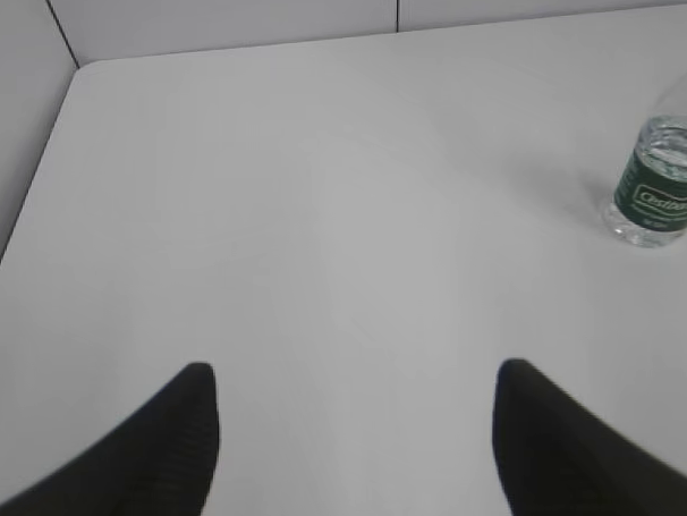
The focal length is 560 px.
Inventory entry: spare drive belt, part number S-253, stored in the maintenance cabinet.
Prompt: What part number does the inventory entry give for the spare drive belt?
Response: The part number given is S-253.

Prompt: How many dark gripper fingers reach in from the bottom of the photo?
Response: There are two dark gripper fingers.

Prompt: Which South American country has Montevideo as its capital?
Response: Uruguay

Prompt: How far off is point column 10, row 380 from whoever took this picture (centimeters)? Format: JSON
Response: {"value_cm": 41.4}

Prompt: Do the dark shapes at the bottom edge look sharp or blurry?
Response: Blurry

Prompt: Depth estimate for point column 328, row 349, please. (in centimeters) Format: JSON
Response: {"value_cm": 41.3}

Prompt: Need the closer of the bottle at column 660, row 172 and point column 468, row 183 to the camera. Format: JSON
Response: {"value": "bottle at column 660, row 172"}

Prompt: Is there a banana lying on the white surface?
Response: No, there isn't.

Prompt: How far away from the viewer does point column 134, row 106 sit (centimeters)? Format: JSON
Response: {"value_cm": 63.8}

